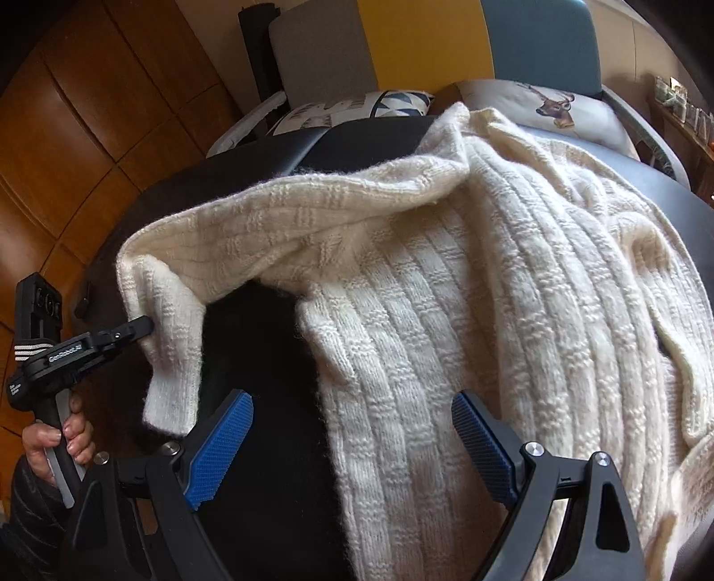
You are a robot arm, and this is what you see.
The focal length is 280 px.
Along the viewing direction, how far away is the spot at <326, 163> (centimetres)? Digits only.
38.4
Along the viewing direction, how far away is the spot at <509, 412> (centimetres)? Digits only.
11.2
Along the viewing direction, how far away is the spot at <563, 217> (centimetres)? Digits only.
13.6
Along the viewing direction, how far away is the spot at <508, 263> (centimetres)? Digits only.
14.3
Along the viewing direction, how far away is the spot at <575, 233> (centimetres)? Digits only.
12.7
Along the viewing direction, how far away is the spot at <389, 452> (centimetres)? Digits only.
15.0
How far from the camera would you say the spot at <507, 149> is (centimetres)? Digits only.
23.4
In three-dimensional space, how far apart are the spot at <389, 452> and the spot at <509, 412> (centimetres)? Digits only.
7.6
